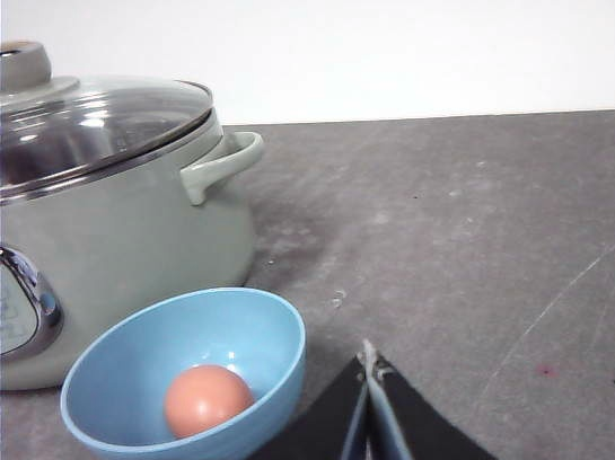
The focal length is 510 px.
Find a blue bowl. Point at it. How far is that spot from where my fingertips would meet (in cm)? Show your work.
Where the fingertips would meet: at (369, 367), depth: about 13.4 cm
Blue bowl: at (242, 329), depth: about 30.9 cm
Ahead = object depth - fingertip depth = 30.9 - 13.4 = 17.5 cm
Right of the fingertips: about -7.8 cm
Down from the fingertips: about 1.1 cm
Straight-line distance = sqrt(ahead^2 + right^2 + down^2) = sqrt(17.5^2 + (-7.8)^2 + 1.1^2) = 19.2 cm
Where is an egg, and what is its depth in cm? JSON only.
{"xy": [207, 394], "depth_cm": 26.1}
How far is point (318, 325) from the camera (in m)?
0.360
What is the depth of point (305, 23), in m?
0.735
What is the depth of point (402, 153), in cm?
63.8
